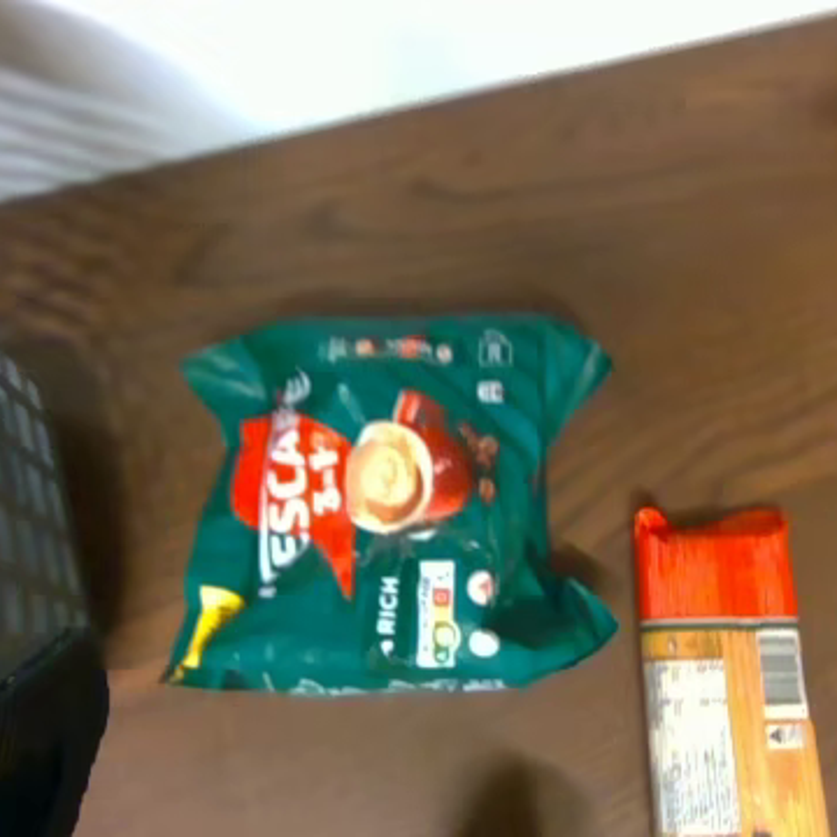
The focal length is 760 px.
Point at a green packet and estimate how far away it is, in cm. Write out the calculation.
Location: (375, 584)
Endpoints: (383, 320), (392, 689)
Size in pixels = sqrt((392 - 383)^2 + (689 - 320)^2) = 369 px
True size ≈ 18.6 cm
Depth = focal length * true size / size in pixels = 760 * 18.6 / 369 = 38.3 cm
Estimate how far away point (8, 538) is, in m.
0.321
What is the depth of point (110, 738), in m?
0.395
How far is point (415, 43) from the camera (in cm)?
50.8
